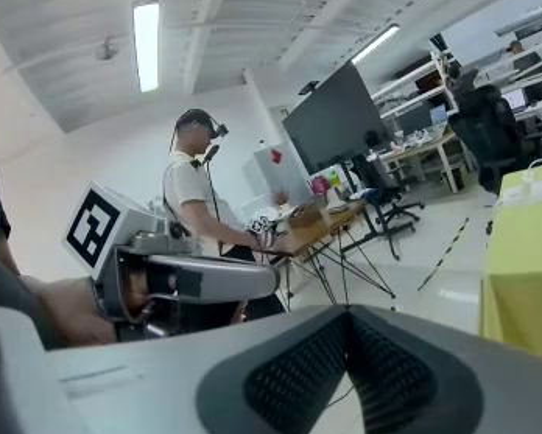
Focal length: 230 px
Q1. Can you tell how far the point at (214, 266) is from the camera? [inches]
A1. 7.4 in

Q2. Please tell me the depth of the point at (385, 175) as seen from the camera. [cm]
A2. 231.1 cm

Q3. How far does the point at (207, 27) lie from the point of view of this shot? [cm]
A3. 190.8 cm

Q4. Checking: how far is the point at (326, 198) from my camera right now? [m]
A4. 3.115 m

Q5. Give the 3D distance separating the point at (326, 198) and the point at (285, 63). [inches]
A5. 87.5 in

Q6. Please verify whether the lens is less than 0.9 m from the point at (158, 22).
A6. no

